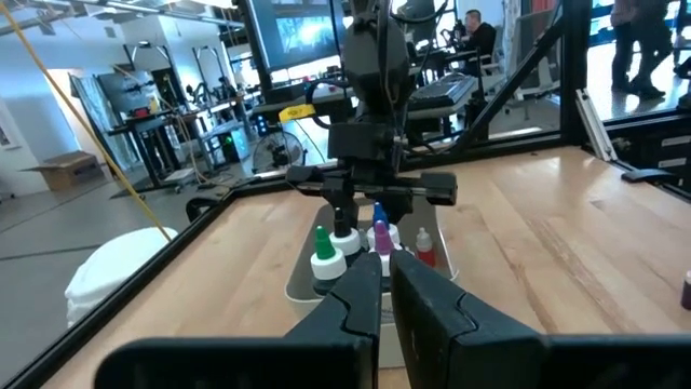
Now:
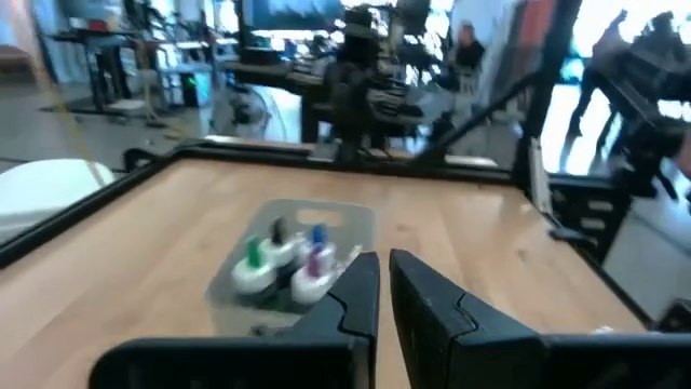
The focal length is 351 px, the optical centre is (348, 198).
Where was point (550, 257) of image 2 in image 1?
[631, 200]
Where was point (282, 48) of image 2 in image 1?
[300, 82]
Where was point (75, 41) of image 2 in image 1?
[126, 131]
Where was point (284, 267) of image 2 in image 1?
[352, 255]
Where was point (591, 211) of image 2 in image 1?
[665, 148]
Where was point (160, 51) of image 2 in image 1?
[197, 120]
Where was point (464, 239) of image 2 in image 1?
[530, 204]
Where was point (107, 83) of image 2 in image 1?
[159, 161]
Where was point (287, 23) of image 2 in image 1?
[301, 56]
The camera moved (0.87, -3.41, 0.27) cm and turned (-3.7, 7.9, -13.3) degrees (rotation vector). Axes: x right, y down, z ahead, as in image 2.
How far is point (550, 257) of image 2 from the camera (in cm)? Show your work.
Match in image 1: (631, 200)
Lens distortion: small
With the camera's turn undone = (631, 200) rotated by (3.7, -7.9, 13.3) degrees = (554, 232)
Shift in y = 232 - 257 = -25 px
Pixels from centre = 232 - 198 = 34 px
Depth = (focal length * move down - pixels from centre * move ahead) / shift = (351 * (-3.41) - 34 * 0.27) / (-25) = (-1196.91 - 9.18) / (-25) = -1206.09 / (-25) = 48.2 cm
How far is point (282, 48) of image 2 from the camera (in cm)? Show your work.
Match in image 1: (300, 82)
Lens distortion: small
With the camera's turn undone = (300, 82) rotated by (3.7, -7.9, 13.3) degrees = (281, 39)
Shift in y = 39 - 48 = -9 px, too small to triangulate
Estimated depth ~ 127.2 cm
